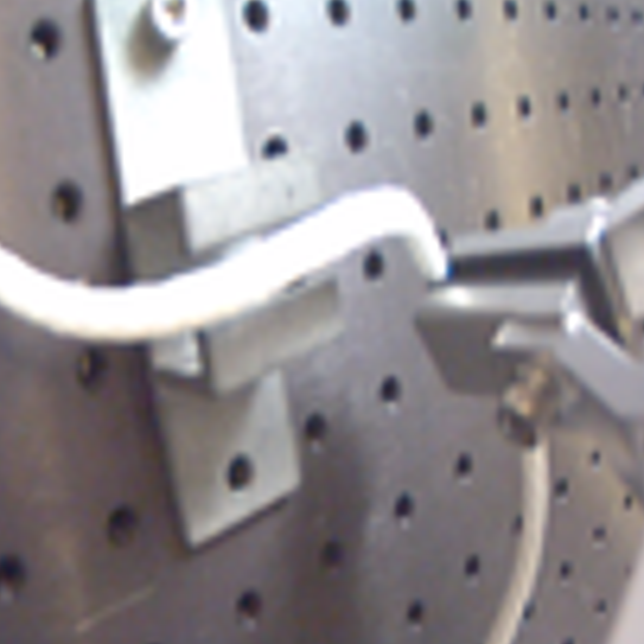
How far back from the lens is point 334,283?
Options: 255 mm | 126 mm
126 mm
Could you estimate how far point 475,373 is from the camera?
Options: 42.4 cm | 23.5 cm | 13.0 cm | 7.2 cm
13.0 cm
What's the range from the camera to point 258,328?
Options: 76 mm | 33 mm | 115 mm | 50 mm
115 mm
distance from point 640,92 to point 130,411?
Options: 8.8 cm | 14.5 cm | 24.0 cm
24.0 cm
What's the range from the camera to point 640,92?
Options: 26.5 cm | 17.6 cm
26.5 cm
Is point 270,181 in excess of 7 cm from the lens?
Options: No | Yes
Yes
